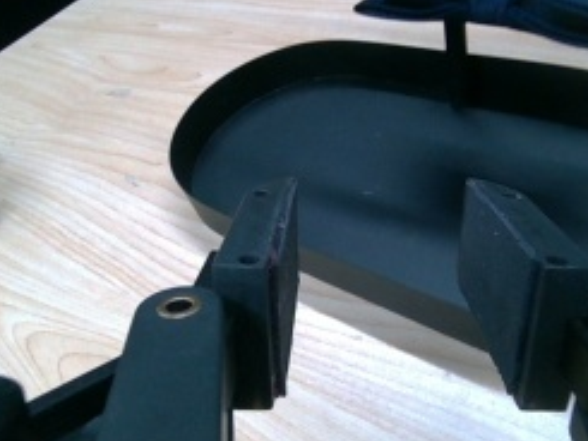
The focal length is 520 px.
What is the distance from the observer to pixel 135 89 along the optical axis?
439 mm

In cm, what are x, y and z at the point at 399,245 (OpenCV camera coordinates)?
(5.2, 1.2, 25.3)

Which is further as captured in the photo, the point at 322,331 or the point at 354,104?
the point at 354,104

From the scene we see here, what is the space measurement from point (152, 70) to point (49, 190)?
0.141 meters

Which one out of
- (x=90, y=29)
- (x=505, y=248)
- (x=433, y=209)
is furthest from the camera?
(x=90, y=29)

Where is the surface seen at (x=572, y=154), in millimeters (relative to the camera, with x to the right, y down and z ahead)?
(144, -34, 257)

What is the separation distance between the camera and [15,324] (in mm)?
297

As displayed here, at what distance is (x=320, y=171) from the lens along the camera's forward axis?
0.999 ft

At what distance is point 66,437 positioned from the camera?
6.6cm

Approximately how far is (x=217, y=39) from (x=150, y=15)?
0.123m

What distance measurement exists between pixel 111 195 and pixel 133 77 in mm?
149

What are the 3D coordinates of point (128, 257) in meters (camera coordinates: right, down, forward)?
(-0.094, 0.021, 0.306)

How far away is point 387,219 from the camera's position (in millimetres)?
266

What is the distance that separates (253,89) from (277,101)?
1.9 cm

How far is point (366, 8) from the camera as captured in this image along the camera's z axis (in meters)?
0.233

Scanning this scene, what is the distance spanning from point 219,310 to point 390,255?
187 mm

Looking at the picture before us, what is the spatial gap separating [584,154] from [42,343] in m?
0.297

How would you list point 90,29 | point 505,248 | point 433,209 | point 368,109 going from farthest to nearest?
point 90,29 → point 368,109 → point 433,209 → point 505,248

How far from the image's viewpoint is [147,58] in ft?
1.549

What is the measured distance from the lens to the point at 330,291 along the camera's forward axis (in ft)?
0.820

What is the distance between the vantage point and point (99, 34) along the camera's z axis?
537 millimetres

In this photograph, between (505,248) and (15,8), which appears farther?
(15,8)

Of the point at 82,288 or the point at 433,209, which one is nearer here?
the point at 433,209
